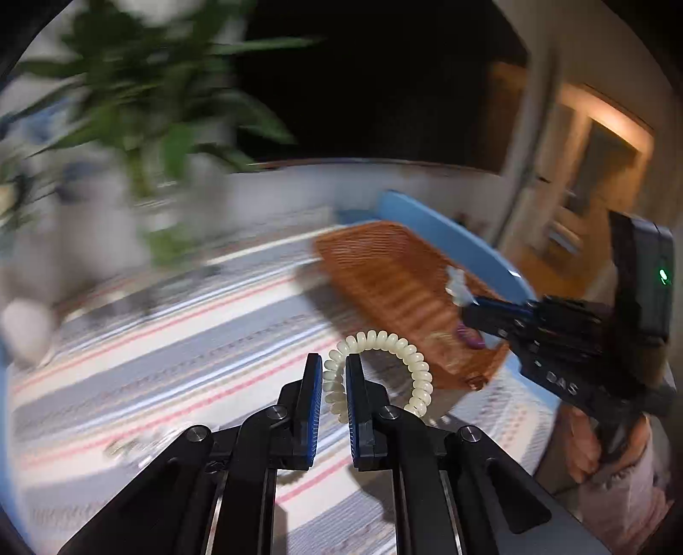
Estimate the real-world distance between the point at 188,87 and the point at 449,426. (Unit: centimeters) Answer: My estimate is 46.2 cm.
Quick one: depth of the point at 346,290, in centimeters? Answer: Approximately 35.0 cm.
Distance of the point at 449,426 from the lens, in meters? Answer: 0.251 m, roughly.
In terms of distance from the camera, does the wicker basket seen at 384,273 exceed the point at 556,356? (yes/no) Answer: Yes.
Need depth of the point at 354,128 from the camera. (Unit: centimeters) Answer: Estimated at 34.0 cm.
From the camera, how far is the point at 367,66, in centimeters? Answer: That's 27.3 cm.
